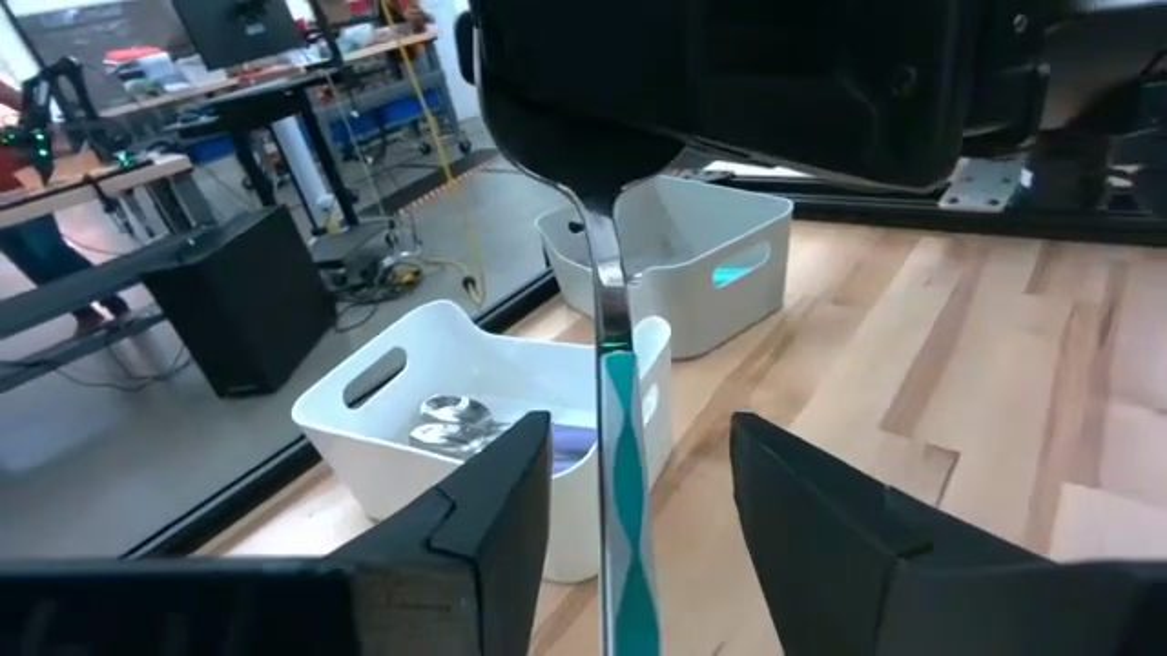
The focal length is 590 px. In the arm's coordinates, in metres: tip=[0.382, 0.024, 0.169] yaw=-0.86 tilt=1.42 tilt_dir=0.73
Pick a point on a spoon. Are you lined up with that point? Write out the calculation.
Spoon: pixel (580, 153)
Going straight down, the gripper lands: below the picture
Error right in the picture ≈ -0.005 m
Error up in the picture ≈ 0.036 m
Picture right, in the arm's axes = (cos(yaw), sin(yaw)) = (cos(-0.86), sin(-0.86)) = (0.652, -0.758)
Picture up, in the arm's axes = (-sin(yaw), cos(yaw)) = (0.758, 0.652)
Move = error right * picture right + error up * picture up = -0.005 * (0.652, -0.758) + 0.036 * (0.758, 0.652) = (0.024, 0.027) m
Goal = tip + move = (0.382, 0.024) + (0.024, 0.027) = (0.406, 0.051) m
Length of the move = sqrt(0.024^2 + 0.027^2) = 0.036 m
Lined up (within 0.02 m)? 0.036 >= 0.02, so no
